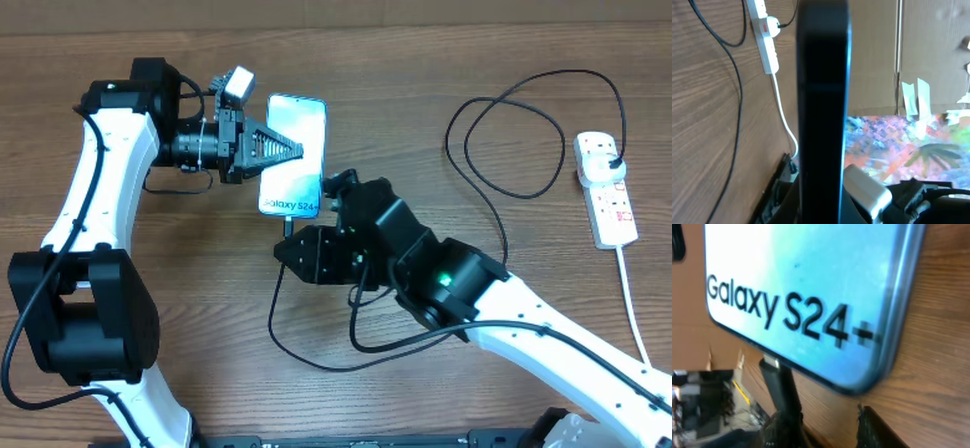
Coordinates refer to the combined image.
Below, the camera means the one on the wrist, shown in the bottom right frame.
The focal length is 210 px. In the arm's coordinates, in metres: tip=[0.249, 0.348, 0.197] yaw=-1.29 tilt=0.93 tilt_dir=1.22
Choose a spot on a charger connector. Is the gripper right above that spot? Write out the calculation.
Charger connector: at (774, 369)
Spot straight below the gripper: (967, 379)
Error right in the picture ≈ 0.009 m (measured in the arm's xy plane; from this camera angle, the point appears left of the landing spot)
Error up in the picture ≈ 0.023 m
Picture right, in the arm's axes = (cos(yaw), sin(yaw)) = (cos(-1.29), sin(-1.29)) = (0.277, -0.961)
Picture up, in the arm's axes = (-sin(yaw), cos(yaw)) = (0.961, 0.277)
Move = error right × picture right + error up × picture up = 0.009 × (0.277, -0.961) + 0.023 × (0.961, 0.277) = (0.025, -0.002) m
Goal = tip + move = (0.249, 0.348) + (0.025, -0.002) = (0.274, 0.346) m
Distance to move = √(0.025² + (-0.002)²) = 0.025 m
Lined up (within 0.02 m)? 0.025 ≥ 0.02, so no
